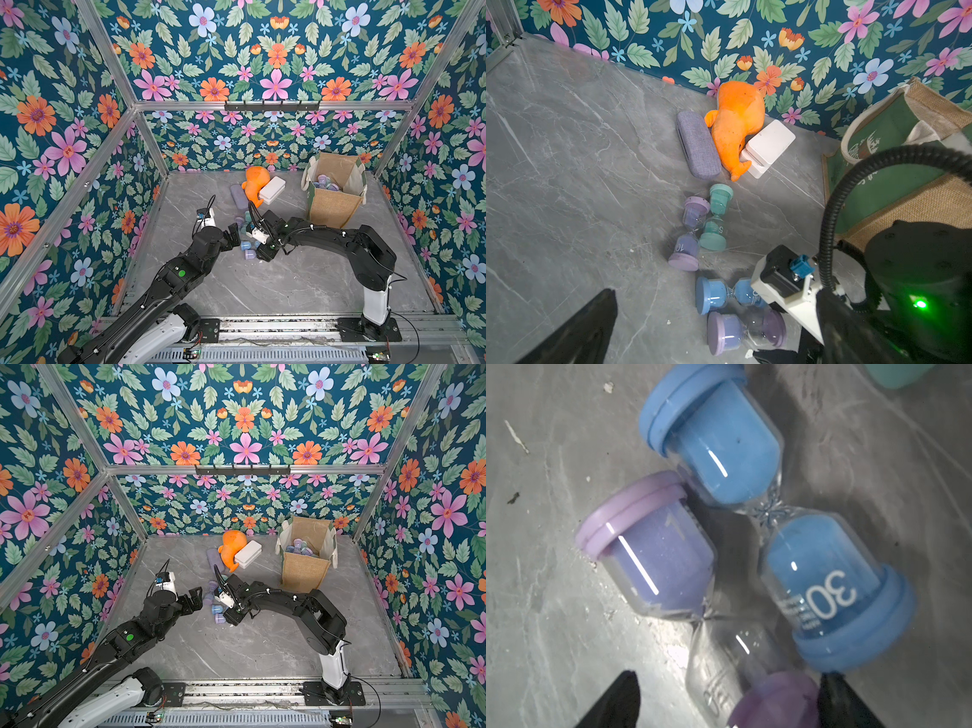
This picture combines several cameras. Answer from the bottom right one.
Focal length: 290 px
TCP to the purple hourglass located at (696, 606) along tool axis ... 2.0 centimeters
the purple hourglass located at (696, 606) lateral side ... left
